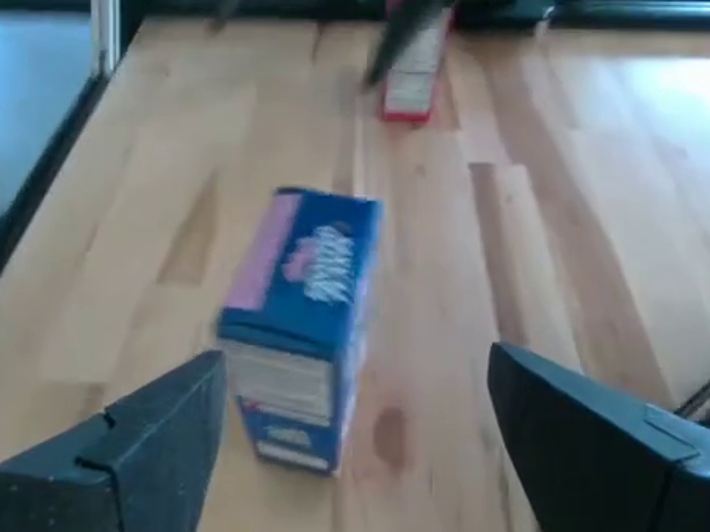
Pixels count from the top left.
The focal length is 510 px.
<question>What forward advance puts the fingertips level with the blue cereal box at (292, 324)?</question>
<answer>Approx. 4.9 cm.</answer>
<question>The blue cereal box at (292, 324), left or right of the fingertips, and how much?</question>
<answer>1.7 cm to the left.</answer>
